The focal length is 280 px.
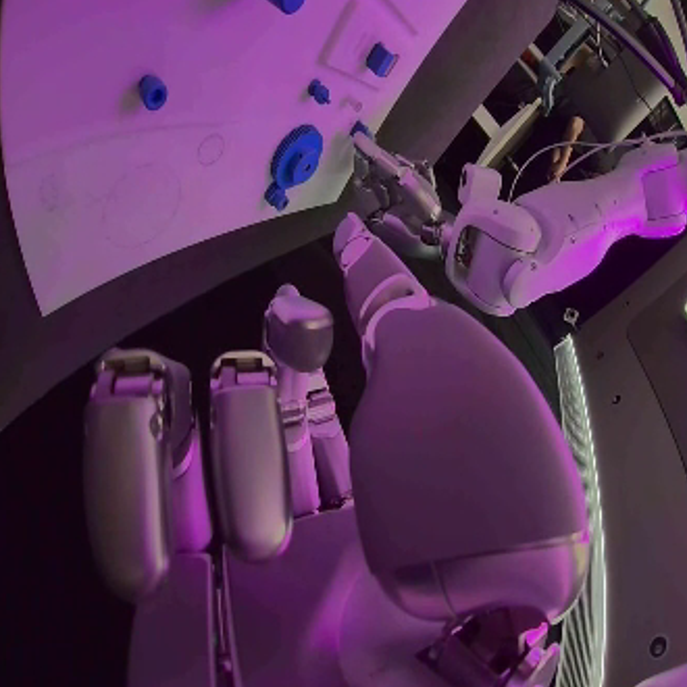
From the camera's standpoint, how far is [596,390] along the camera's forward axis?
4.344ft

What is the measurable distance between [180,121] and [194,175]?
0.180ft

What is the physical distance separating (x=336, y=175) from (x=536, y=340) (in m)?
2.156

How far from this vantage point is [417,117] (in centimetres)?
39.3

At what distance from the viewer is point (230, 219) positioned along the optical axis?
0.854 ft

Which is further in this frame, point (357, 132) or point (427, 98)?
point (427, 98)

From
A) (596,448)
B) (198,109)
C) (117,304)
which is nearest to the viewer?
(198,109)

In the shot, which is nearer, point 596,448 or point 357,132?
point 357,132

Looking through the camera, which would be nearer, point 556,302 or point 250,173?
point 250,173

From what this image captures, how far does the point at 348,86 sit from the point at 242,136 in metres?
0.118

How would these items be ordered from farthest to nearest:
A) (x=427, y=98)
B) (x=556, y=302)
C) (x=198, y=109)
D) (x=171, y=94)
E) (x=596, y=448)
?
(x=556, y=302), (x=596, y=448), (x=427, y=98), (x=198, y=109), (x=171, y=94)

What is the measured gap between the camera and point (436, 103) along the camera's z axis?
39.3cm

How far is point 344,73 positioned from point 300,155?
0.249 ft

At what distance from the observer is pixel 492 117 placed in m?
1.316

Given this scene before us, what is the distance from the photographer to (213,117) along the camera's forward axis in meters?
0.153

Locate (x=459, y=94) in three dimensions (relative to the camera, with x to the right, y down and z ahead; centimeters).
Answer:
(21.4, -38.4, 42.5)

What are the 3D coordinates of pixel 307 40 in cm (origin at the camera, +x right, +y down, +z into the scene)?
(-3.1, -18.1, 16.2)

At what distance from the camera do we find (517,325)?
177.1 cm

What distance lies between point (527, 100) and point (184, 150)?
5.976 feet

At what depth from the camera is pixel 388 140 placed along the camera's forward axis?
0.388m

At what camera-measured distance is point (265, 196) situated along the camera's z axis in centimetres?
27.6

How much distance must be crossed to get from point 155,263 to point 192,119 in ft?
0.399

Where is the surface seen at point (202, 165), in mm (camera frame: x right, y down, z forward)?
(-110, -109, 186)
